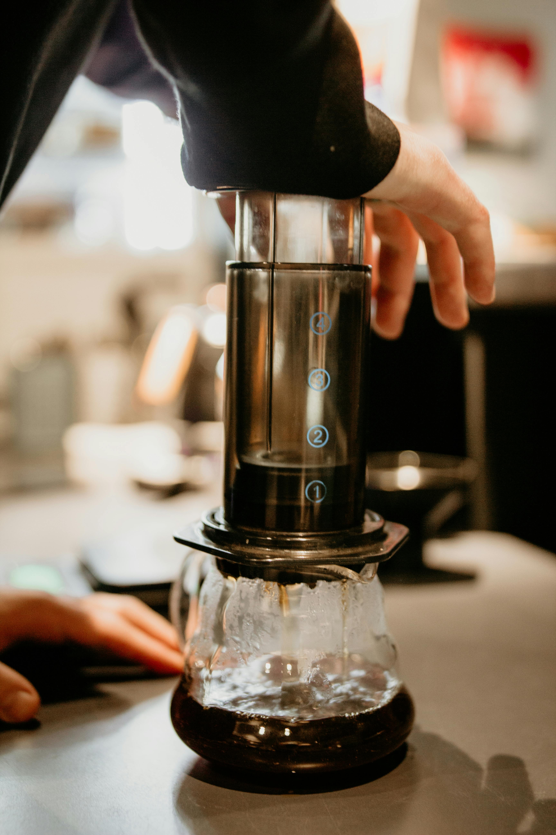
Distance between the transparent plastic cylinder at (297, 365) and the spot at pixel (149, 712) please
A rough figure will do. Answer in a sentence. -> They're about 0.20 meters apart.
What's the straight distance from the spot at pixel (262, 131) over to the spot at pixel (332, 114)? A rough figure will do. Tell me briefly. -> Around 0.03 meters, point to point.
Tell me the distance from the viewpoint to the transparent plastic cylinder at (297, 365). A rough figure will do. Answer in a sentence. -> It's 0.53 meters away.
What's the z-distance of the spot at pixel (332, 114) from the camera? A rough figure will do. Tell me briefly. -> Looks like 0.49 meters.
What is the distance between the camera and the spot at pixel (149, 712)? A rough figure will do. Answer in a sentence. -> I'd say 0.60 meters.
